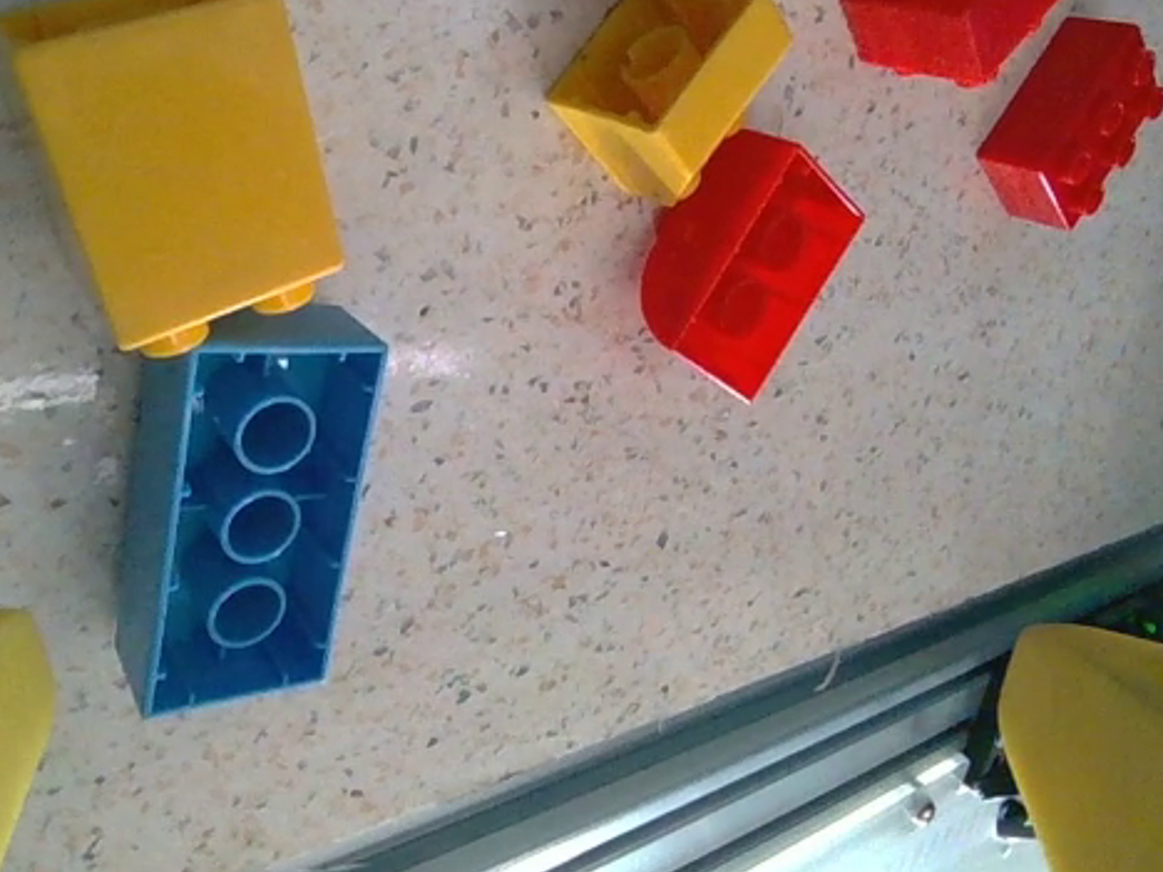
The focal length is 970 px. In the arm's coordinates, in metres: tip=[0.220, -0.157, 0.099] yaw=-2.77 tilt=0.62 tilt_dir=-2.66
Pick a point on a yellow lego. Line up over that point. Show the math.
Yellow lego: at (165, 93)
Going straight down, the gripper lands at: (259, 390)
Error right in the picture ≈ -0.010 m
Error up in the picture ≈ 0.048 m
Picture right, in the arm's axes = (cos(yaw), sin(yaw)) = (cos(-2.77), sin(-2.77)) = (-0.932, -0.363)
Picture up, in the arm's axes = (-sin(yaw), cos(yaw)) = (0.363, -0.932)
Move = error right × picture right + error up × picture up = -0.010 × (-0.932, -0.363) + 0.048 × (0.363, -0.932) = (0.027, -0.041) m
Goal = tip + move = (0.220, -0.157) + (0.027, -0.041) = (0.247, -0.198) m
Distance to move = √(0.027² + (-0.041)²) = 0.049 m
Lined up to begin with (within 0.02 m)? 0.049 ≥ 0.02, so no
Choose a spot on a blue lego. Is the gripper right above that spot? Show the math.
Blue lego: at (252, 438)
Going straight down, the gripper lands at: (259, 390)
Error right in the picture ≈ 0.000 m
Error up in the picture ≈ -0.009 m
Picture right, in the arm's axes = (cos(yaw), sin(yaw)) = (cos(-2.77), sin(-2.77)) = (-0.932, -0.363)
Picture up, in the arm's axes = (-sin(yaw), cos(yaw)) = (0.363, -0.932)
Move = error right × picture right + error up × picture up = 0.000 × (-0.932, -0.363) + (-0.009) × (0.363, -0.932) = (-0.003, 0.008) m
Goal = tip + move = (0.220, -0.157) + (-0.003, 0.008) = (0.217, -0.149) m
Distance to move = √((-0.003)² + 0.008²) = 0.009 m
Lined up (within 0.02 m)? 0.009 < 0.02, so yes
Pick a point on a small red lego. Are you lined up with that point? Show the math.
Small red lego: at (744, 254)
Going straight down, the gripper lands at: (259, 390)
Error right in the picture ≈ 0.102 m
Error up in the picture ≈ 0.002 m
Picture right, in the arm's axes = (cos(yaw), sin(yaw)) = (cos(-2.77), sin(-2.77)) = (-0.932, -0.363)
Picture up, in the arm's axes = (-sin(yaw), cos(yaw)) = (0.363, -0.932)
Move = error right × picture right + error up × picture up = 0.102 × (-0.932, -0.363) + 0.002 × (0.363, -0.932) = (-0.094, -0.039) m
Goal = tip + move = (0.220, -0.157) + (-0.094, -0.039) = (0.126, -0.196) m
Distance to move = √((-0.094)² + (-0.039)²) = 0.102 m
Lined up (within 0.02 m)? 0.102 ≥ 0.02, so no
